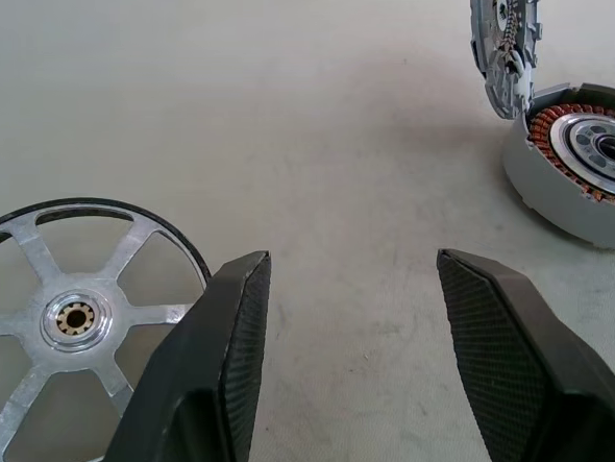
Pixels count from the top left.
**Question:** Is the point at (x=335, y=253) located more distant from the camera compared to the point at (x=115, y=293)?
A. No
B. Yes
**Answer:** B

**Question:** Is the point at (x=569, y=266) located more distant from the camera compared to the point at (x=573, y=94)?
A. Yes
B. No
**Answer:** B

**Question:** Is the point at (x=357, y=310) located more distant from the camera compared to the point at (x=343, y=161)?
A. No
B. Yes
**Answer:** A

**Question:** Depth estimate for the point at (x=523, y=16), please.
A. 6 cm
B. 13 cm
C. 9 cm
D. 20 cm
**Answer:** D

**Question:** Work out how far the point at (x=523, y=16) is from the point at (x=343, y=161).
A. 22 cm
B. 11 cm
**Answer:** B

